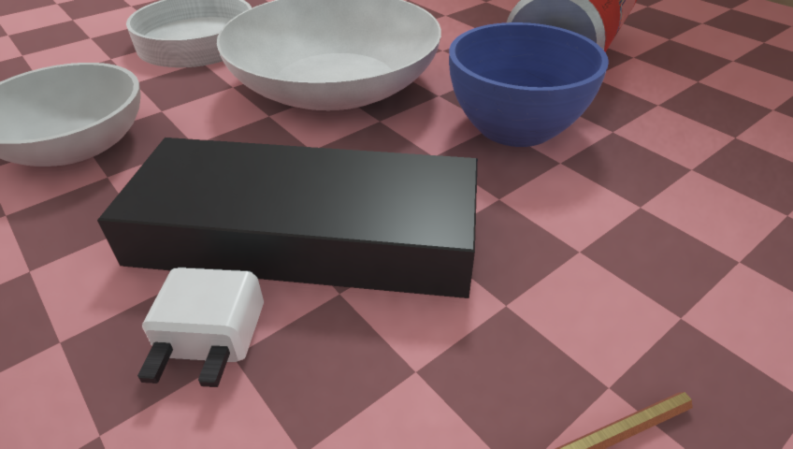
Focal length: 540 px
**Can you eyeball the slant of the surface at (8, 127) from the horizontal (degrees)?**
Approximately 46°.

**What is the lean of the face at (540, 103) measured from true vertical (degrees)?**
Approximately 6°.

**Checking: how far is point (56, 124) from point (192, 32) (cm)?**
Approximately 15.0 centimeters.

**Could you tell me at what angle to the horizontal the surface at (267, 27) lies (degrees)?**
Approximately 55°.

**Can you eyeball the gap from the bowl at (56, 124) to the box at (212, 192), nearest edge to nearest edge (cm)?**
Approximately 3.8 centimeters.

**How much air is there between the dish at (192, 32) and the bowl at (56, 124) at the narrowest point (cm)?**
Approximately 5.9 centimeters.

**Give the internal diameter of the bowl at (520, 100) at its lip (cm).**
Approximately 8.1 centimeters.

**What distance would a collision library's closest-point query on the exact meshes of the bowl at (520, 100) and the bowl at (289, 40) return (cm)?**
Approximately 1.4 centimeters.

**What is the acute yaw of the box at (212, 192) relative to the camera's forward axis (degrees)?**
Approximately 82°.

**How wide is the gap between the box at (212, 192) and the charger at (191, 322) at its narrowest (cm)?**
Approximately 1.3 centimeters.

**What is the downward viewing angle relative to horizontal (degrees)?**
Approximately 42°.

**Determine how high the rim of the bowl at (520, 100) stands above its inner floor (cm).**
Approximately 4.2 centimeters.

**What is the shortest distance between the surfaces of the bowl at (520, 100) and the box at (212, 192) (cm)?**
Approximately 4.2 centimeters.

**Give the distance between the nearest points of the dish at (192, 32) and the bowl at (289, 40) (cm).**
Approximately 2.3 centimeters.

